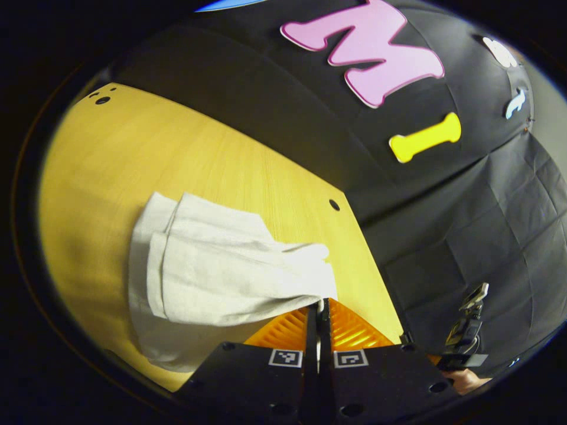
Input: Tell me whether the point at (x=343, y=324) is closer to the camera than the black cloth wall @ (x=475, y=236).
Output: yes
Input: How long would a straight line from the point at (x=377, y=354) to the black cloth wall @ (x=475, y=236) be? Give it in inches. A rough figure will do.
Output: The segment joining the point at (x=377, y=354) and the black cloth wall @ (x=475, y=236) has a length of 42 in.
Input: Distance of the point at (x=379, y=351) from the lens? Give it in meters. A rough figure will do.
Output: The range from the camera to the point at (x=379, y=351) is 0.06 m.
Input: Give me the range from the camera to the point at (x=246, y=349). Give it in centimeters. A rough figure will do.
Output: The point at (x=246, y=349) sits 7 cm from the camera.
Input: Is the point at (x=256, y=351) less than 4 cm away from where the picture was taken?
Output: no
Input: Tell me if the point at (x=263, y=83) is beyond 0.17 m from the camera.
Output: yes
